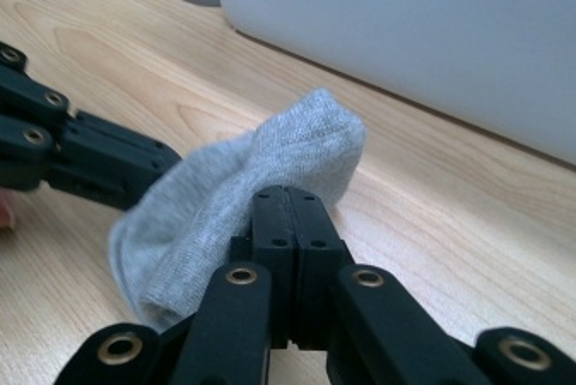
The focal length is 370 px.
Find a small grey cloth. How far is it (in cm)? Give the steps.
Pixel: (299, 153)
Opposite edges: (120, 289), (348, 111)
Size in pixels = √((348 − 120)² + (289 − 111)²) = 289 px
Physical size ≈ 7.8 cm
Depth = focal length × physical size ÷ size in pixels = 370 × 7.8 ÷ 289 = 10.0 cm
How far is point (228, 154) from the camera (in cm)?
10.5
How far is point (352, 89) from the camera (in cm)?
18.7
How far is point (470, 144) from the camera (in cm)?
16.1
